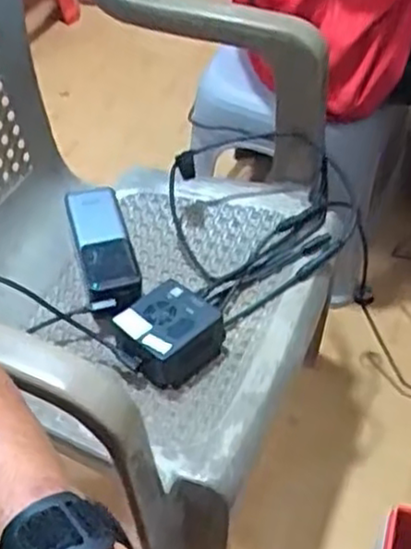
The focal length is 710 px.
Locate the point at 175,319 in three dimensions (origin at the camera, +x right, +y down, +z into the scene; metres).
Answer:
(-0.028, 0.042, 0.650)

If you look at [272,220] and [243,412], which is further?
[272,220]

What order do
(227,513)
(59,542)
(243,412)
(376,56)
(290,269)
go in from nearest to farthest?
1. (59,542)
2. (227,513)
3. (243,412)
4. (290,269)
5. (376,56)

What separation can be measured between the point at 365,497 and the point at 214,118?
1.787 feet

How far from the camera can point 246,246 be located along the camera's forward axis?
766 millimetres

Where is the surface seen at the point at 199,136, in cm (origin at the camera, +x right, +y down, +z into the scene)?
(-0.9, -19.5, 104.0)

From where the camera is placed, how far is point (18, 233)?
0.77 m

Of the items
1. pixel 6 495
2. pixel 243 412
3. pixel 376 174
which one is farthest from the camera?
pixel 376 174

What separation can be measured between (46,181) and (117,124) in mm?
887

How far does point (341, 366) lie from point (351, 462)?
0.15 meters

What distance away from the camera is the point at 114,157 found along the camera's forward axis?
5.531 ft

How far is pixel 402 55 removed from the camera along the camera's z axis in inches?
33.32

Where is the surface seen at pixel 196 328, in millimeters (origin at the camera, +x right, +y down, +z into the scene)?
(-9, 50, 648)

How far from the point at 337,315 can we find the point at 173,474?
0.58 m

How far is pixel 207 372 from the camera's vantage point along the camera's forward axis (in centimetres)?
66.1

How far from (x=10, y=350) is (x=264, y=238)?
0.39 meters

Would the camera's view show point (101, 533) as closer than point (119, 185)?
Yes

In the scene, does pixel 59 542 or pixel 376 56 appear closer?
pixel 59 542

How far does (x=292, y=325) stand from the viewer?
2.210 ft

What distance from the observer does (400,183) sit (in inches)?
40.62

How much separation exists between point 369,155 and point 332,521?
1.609ft

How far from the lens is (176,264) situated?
0.77 m

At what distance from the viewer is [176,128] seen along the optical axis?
1517 mm
